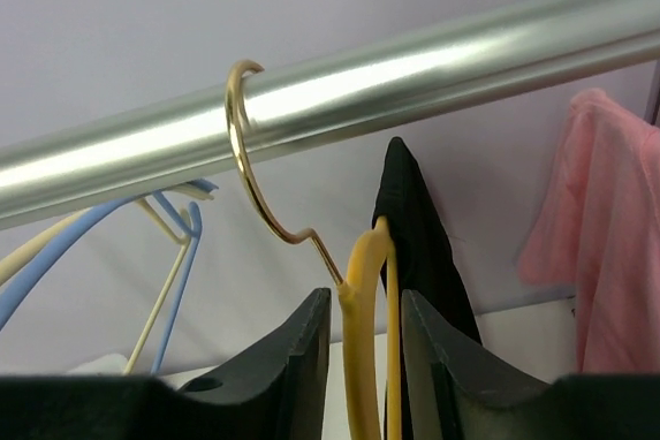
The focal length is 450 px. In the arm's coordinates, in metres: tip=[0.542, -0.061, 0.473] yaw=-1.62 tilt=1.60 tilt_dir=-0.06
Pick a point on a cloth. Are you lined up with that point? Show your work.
Cloth: at (605, 235)
Spot straight below the gripper: (365, 298)
Gap right in the image ~ 0.131 m
Gap up in the image ~ 0.122 m
Image right, in the arm's axes = (cos(yaw), sin(yaw)) = (cos(-1.62), sin(-1.62)) = (-0.049, -0.999)
Image up, in the arm's axes = (-sin(yaw), cos(yaw)) = (0.999, -0.049)
Move = gap right * image right + gap up * image up = 0.131 * (-0.049, -0.999) + 0.122 * (0.999, -0.049) = (0.115, -0.137) m
New position = tip + move = (0.542, -0.061) + (0.115, -0.137) = (0.657, -0.198) m
Length of the move = sqrt(0.115**2 + (-0.137)**2) = 0.179 m
Lined up (within 0.02 m)? 0.179 >= 0.02, so no
